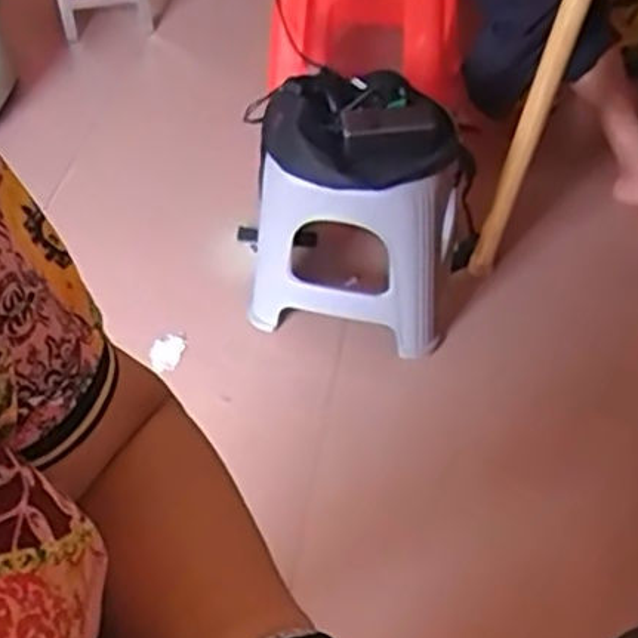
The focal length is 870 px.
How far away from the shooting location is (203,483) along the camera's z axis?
34.4cm

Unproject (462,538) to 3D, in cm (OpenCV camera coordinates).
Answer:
(24.5, 37.4, 147.3)

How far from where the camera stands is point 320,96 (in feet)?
3.983

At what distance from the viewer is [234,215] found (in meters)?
2.381

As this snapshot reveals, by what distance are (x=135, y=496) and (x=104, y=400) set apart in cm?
3.8

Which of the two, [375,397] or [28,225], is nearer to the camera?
[28,225]

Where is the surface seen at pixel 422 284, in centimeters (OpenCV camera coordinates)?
(14.9, -4.8, 125.9)

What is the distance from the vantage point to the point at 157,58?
217.4 cm

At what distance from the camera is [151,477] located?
33.3 centimetres

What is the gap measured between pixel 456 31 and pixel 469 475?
2.548ft

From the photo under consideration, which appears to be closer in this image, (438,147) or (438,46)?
(438,147)

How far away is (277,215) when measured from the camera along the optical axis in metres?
1.307

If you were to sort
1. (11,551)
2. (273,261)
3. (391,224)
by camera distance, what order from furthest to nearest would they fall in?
1. (273,261)
2. (391,224)
3. (11,551)

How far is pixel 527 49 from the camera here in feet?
4.709

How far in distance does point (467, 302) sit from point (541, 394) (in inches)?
8.04

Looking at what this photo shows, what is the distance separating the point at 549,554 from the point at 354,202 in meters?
0.663

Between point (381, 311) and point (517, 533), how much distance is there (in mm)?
449

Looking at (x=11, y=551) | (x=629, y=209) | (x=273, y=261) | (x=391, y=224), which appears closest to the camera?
(x=11, y=551)

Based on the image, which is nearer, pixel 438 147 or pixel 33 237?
pixel 33 237

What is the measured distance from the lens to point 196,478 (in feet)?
1.133

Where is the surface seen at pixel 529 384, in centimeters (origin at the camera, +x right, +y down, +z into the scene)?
(34.8, 10.8, 144.6)

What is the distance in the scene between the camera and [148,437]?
0.348 meters

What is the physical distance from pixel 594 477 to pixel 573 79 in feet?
2.311
